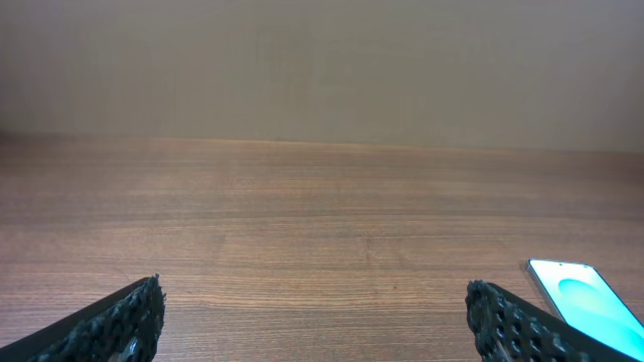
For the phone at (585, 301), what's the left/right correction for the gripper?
0.255 m to the right.

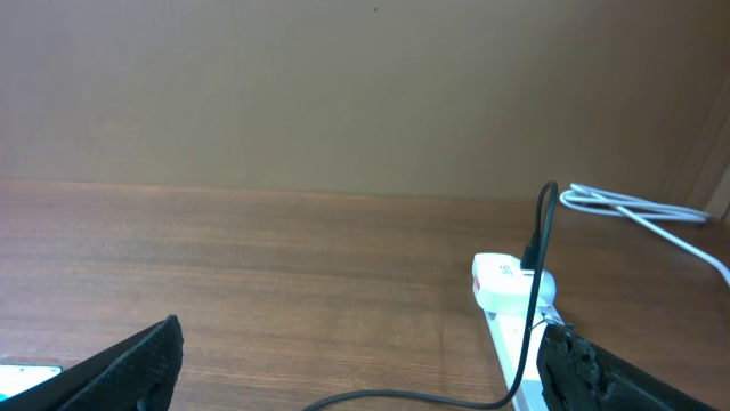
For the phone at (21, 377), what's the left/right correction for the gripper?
0.273 m to the left.

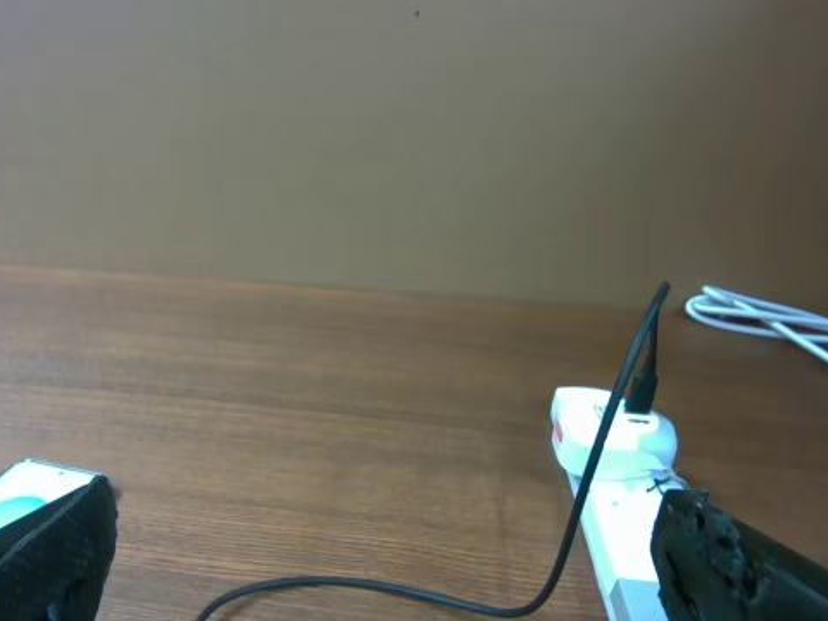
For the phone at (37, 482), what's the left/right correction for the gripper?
0.213 m to the left.

